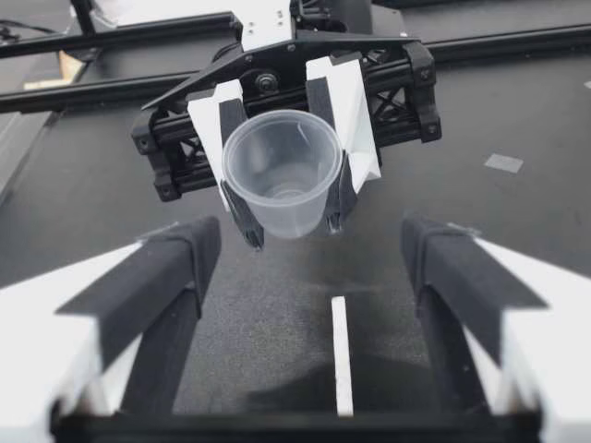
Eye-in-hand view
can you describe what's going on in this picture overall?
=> a gripper with black and white fingers is holding a clear plastic cup above a dark tabletop. another set of blurry black and white fingers frames the near edge of the view. a white strip runs along the table below, and there are black bars across the back.
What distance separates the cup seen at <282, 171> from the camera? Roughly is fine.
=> 26 centimeters
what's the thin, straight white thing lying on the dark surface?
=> it looks like a strip of white tape.
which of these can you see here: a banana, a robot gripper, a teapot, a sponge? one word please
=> gripper
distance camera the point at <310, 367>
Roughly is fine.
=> 36 centimeters
